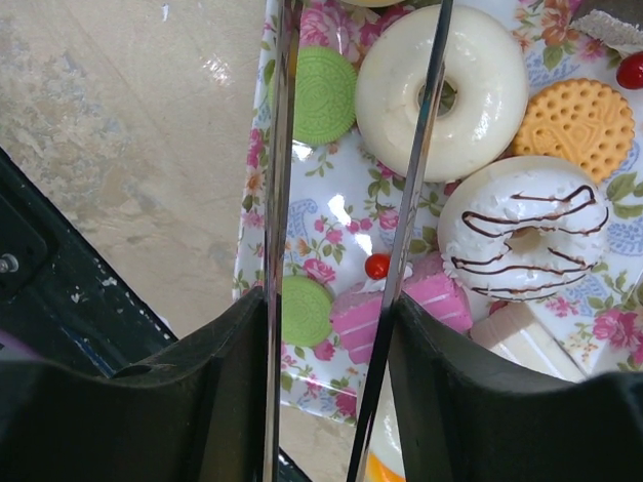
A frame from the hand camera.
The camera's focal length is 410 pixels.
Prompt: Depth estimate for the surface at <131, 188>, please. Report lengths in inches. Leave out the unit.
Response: 9.7

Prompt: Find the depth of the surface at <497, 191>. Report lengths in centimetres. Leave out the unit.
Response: 15.8

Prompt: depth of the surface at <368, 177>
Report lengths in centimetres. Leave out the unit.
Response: 20.7

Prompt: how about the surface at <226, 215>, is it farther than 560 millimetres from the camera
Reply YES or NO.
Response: NO.

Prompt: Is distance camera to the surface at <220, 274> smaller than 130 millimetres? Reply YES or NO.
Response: NO.

